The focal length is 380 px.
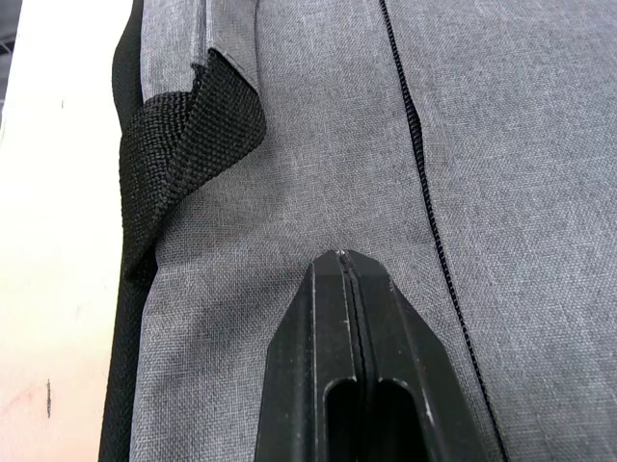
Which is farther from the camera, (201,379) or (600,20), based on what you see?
(600,20)

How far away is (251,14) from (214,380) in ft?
0.359

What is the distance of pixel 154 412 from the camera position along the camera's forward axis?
0.081 meters

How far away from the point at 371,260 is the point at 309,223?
26mm

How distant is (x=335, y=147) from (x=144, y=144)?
5.1cm

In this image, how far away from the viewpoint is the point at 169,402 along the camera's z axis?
82 mm

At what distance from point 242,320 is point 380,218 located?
0.044 meters

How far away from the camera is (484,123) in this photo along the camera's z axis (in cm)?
10.5

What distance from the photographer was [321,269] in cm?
7.8

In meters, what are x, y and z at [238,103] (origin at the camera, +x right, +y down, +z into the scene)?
(-0.018, -0.033, 0.100)

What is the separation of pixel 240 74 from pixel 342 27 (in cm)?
4.1

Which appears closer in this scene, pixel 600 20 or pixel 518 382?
pixel 518 382

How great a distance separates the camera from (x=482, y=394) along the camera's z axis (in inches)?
3.14

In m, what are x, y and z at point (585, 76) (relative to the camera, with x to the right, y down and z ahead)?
(0.080, -0.044, 0.108)

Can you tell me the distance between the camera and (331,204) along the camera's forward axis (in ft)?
0.340

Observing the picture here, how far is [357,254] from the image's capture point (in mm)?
83

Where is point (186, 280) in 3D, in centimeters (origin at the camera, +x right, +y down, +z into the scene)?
(-3.0, 1.3, 9.3)

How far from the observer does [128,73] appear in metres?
0.117

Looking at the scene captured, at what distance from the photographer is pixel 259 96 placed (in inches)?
4.48
